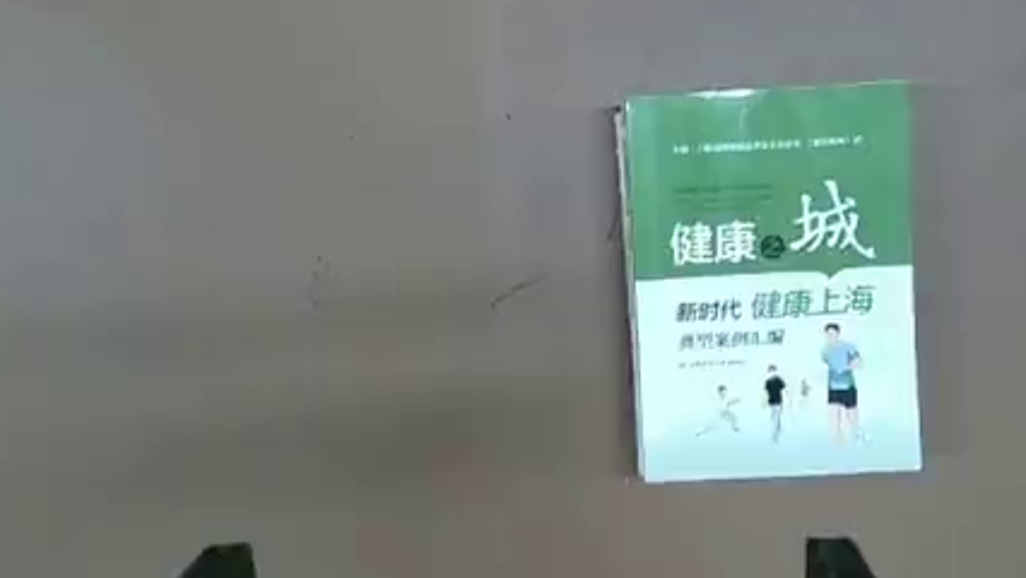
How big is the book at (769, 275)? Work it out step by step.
Real size: about 23.6 cm
Edges: (762, 90), (778, 475)
Size in the image = sqrt((778 - 762)^2 + (475 - 90)^2) = 385 px
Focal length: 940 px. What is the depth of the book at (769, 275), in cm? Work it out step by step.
Depth = focal length * real size / size in the image = 940 * 23.6 / 385 = 57.6 cm
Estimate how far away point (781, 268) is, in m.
0.570
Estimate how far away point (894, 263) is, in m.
0.571
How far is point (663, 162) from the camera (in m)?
0.566
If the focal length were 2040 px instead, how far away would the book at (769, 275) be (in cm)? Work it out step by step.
Depth = focal length * real size / size in the image = 2040 * 23.6 / 385 = 125.0 cm
